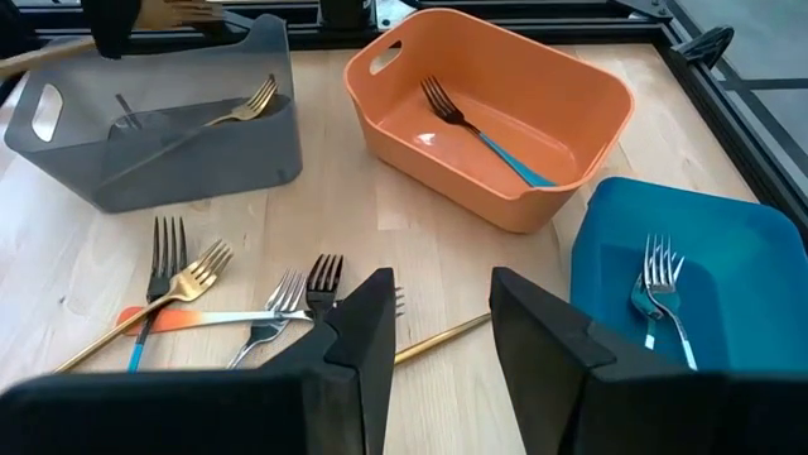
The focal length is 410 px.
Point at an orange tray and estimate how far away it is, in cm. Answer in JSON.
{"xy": [548, 105], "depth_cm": 37.2}
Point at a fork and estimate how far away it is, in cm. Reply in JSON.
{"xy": [450, 114], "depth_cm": 40.0}
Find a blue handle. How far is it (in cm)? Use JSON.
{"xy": [532, 177], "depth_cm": 36.4}
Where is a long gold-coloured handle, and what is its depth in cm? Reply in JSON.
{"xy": [417, 349], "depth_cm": 27.6}
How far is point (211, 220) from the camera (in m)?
0.339
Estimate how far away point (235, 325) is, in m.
0.290
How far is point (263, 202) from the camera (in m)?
0.350
